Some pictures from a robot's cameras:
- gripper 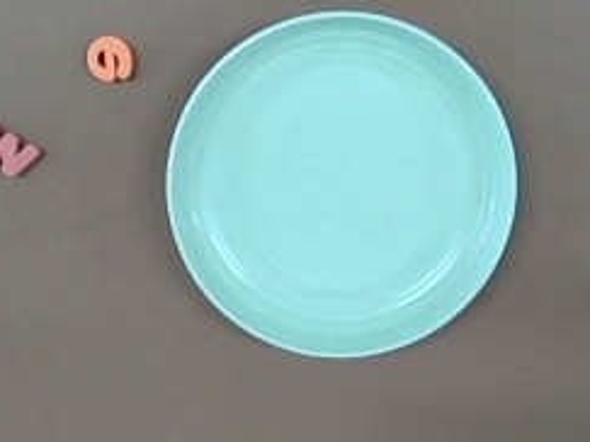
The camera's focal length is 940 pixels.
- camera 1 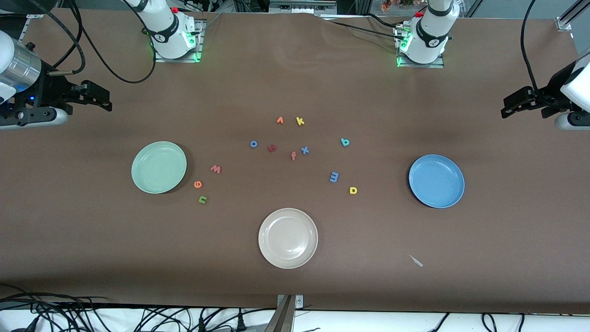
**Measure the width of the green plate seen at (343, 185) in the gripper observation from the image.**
20.0 centimeters.

